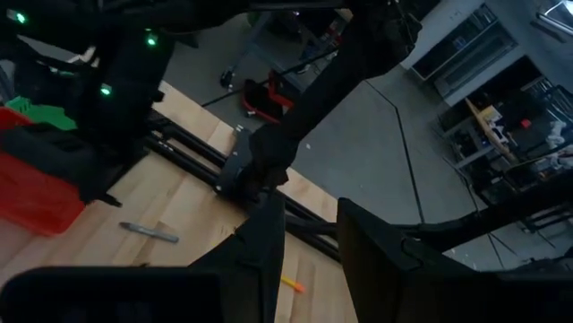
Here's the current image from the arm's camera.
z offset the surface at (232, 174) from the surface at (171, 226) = 0.11m
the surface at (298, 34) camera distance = 2.69m
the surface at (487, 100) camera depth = 5.34m
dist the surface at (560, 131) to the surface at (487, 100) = 1.24m
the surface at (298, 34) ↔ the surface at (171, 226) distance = 2.59m
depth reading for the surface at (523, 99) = 4.70m
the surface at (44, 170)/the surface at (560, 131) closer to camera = the surface at (44, 170)
